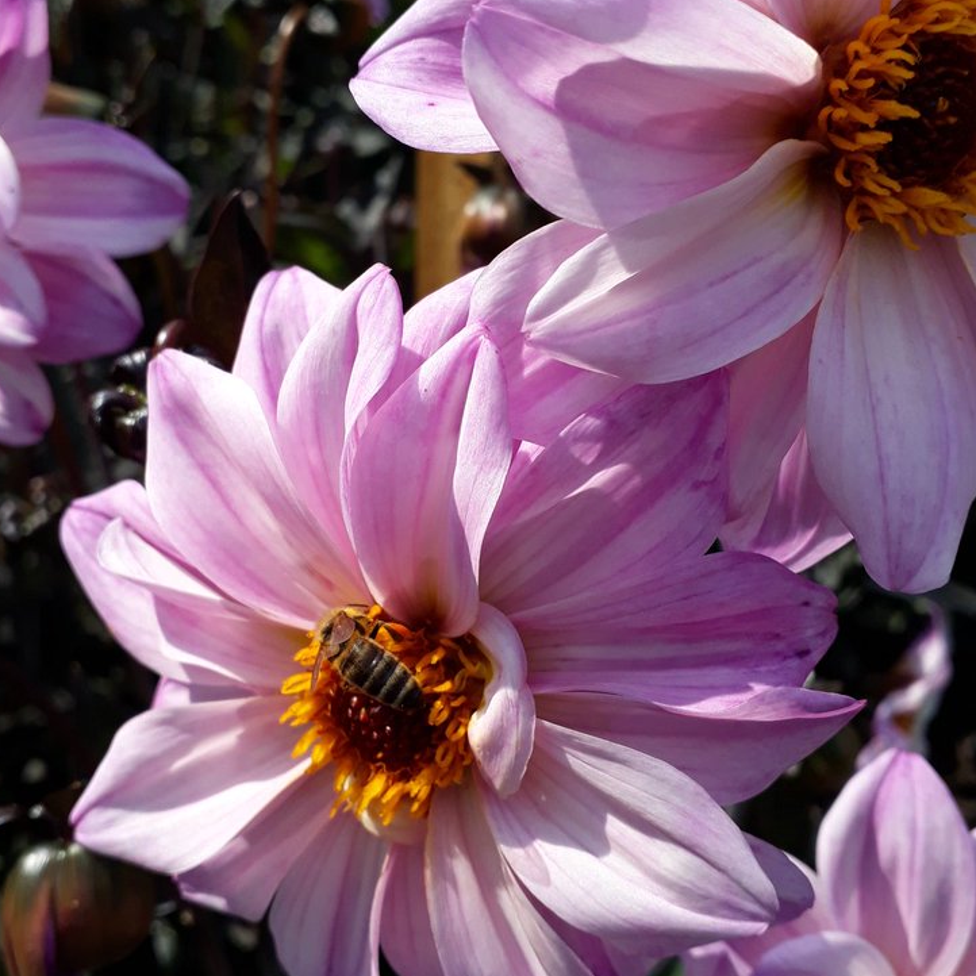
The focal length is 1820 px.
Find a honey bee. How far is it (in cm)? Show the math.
Position in the image: (364, 659)
Edges: (323, 621), (415, 707)
Apparent span = sqrt((415 - 323)**2 + (707 - 621)**2) = 126 px
True span ~ 1.3 cm
Depth = focal length * true span / apparent span = 1820 * 1.3 / 126 = 18.8 cm
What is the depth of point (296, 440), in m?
0.182
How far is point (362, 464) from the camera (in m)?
0.175
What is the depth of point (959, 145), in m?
0.179
